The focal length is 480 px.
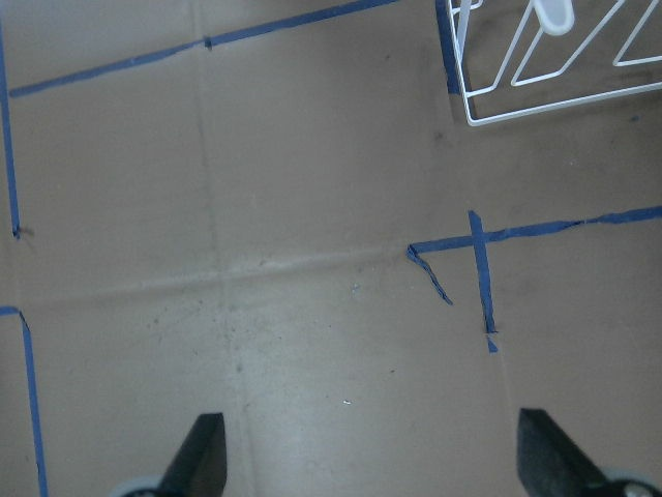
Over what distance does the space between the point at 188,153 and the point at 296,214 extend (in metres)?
0.131

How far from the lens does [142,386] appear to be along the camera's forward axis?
0.497 meters

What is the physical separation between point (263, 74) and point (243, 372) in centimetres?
29.6

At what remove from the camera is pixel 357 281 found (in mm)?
455

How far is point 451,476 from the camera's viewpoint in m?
0.432

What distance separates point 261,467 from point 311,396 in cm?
8.8

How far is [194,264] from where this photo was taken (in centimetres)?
48.8

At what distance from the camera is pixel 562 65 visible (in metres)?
0.422

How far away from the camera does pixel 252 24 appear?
0.482m

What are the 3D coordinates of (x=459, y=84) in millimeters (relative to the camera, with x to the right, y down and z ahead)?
(116, -150, 440)

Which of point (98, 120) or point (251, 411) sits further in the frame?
point (98, 120)

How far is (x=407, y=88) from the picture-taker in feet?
1.476

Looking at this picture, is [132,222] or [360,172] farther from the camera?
[132,222]

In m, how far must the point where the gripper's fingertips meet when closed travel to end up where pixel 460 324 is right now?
0.294

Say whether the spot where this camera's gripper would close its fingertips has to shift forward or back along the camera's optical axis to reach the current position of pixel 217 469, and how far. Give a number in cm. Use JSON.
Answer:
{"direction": "back", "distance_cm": 2.3}

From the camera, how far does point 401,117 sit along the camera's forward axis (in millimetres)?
450

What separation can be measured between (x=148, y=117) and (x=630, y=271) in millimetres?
482

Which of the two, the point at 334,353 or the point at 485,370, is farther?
the point at 334,353

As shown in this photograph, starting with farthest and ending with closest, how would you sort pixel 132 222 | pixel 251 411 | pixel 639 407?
1. pixel 132 222
2. pixel 251 411
3. pixel 639 407

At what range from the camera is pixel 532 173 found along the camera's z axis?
42.6 cm

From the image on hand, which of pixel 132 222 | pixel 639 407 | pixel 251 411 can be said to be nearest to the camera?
pixel 639 407

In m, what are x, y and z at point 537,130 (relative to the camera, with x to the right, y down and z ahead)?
(0.181, -0.104, 0.426)

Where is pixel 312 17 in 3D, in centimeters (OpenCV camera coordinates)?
(-2.0, -22.6, 47.1)

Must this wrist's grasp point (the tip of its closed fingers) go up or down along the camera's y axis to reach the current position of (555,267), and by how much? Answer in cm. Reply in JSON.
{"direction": "up", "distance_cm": 4.1}

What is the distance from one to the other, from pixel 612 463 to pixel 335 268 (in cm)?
29.1

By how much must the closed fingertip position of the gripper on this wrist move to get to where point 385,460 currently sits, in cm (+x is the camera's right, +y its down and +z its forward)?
(3.6, 13.8, 28.5)

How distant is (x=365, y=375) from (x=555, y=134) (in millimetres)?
276
